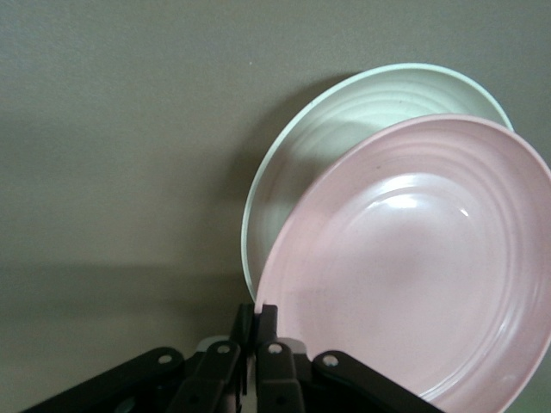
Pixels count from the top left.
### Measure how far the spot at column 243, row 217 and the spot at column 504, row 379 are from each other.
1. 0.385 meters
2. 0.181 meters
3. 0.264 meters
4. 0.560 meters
2

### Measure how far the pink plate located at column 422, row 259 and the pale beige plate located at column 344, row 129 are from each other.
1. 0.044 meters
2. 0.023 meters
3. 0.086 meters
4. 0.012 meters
3

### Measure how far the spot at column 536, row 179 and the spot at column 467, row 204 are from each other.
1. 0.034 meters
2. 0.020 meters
1

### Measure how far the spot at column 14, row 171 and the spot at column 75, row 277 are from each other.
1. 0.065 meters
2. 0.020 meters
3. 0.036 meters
1

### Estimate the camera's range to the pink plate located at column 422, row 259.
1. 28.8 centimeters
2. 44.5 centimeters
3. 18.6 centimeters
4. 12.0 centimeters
3

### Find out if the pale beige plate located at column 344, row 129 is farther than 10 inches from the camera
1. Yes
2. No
2

